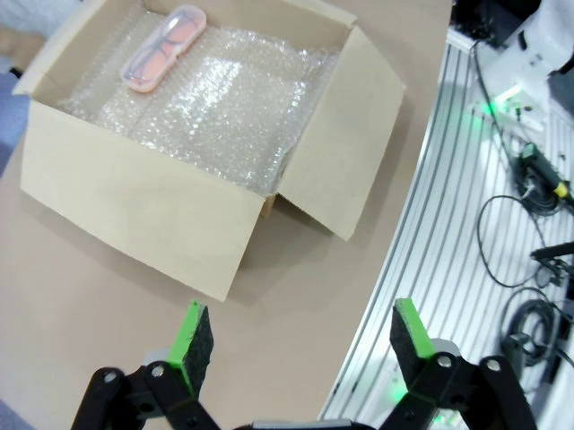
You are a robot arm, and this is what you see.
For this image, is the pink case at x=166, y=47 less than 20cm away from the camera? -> No
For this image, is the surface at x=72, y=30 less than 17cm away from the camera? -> No
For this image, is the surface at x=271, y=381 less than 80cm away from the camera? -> Yes
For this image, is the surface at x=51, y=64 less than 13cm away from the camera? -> No
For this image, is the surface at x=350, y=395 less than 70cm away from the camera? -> Yes
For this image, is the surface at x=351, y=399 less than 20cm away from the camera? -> No
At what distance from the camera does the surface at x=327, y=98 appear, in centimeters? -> Approx. 32.7cm
